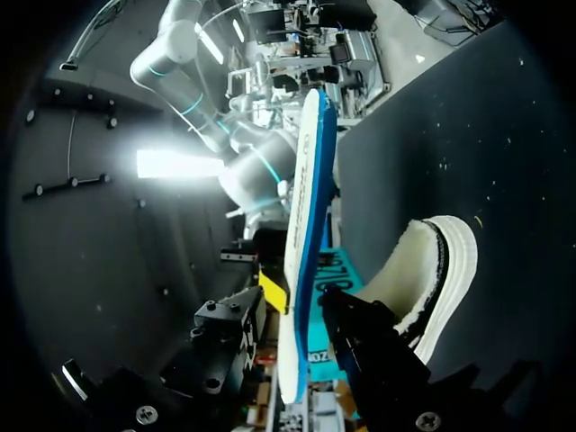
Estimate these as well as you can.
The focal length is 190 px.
Question: between the surface at (209, 283) and the surface at (238, 130) which is further from camera
Answer: surface at (209, 283)

Question: between the surface at (272, 206) and the surface at (368, 70) which is further from camera
Answer: surface at (368, 70)

Question: between the surface at (362, 106) and the surface at (297, 238) which is further from camera
Answer: surface at (362, 106)

Question: How far would I have to move to get from the surface at (297, 238) to the surface at (368, 70) in a straight line (feet)?
Answer: 6.8

Question: Is the surface at (227, 204) out past 6.3 feet from the camera?
Answer: Yes.

